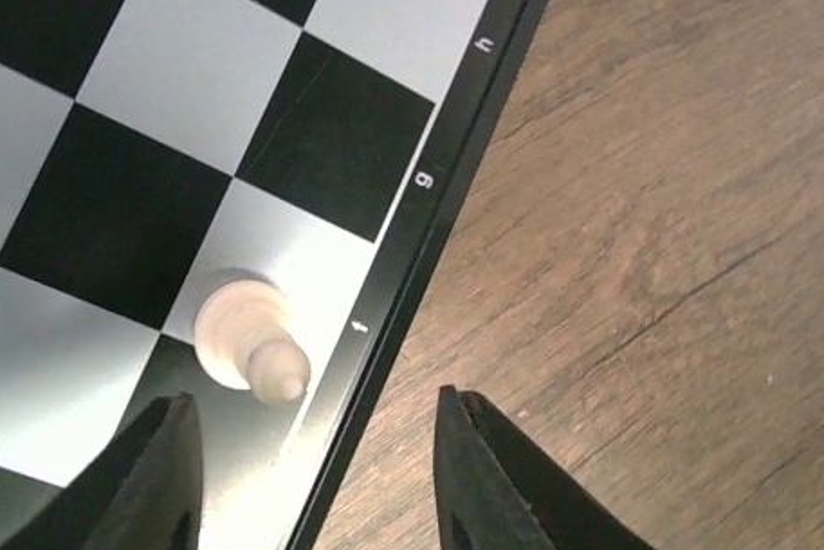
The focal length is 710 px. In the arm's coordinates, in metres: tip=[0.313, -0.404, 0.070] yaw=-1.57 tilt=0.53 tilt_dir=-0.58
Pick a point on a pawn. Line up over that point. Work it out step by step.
Pawn: at (246, 347)
Where the gripper would land: (296, 408)
Error right in the picture ≈ -0.005 m
Error up in the picture ≈ 0.007 m
Picture right, in the arm's axes = (cos(yaw), sin(yaw)) = (cos(-1.57), sin(-1.57)) = (0.001, -1.000)
Picture up, in the arm's axes = (-sin(yaw), cos(yaw)) = (1.000, 0.001)
Move = error right × picture right + error up × picture up = -0.005 × (0.001, -1.000) + 0.007 × (1.000, 0.001) = (0.007, 0.005) m
Goal = tip + move = (0.313, -0.404) + (0.007, 0.005) = (0.320, -0.399) m
Length of the move = √(0.007² + 0.005²) = 0.009 m
Already lined up (within 0.02 m)? 0.009 < 0.02, so yes
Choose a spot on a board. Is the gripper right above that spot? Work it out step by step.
Board: at (114, 27)
Where the gripper would land: (296, 408)
Error right in the picture ≈ -0.025 m
Error up in the picture ≈ 0.061 m
Picture right, in the arm's axes = (cos(yaw), sin(yaw)) = (cos(-1.57), sin(-1.57)) = (0.001, -1.000)
Picture up, in the arm's axes = (-sin(yaw), cos(yaw)) = (1.000, 0.001)
Move = error right × picture right + error up × picture up = -0.025 × (0.001, -1.000) + 0.061 × (1.000, 0.001) = (0.061, 0.025) m
Goal = tip + move = (0.313, -0.404) + (0.061, 0.025) = (0.374, -0.379) m
Length of the move = √(0.061² + 0.025²) = 0.066 m
Lined up (within 0.02 m)? 0.066 ≥ 0.02, so no
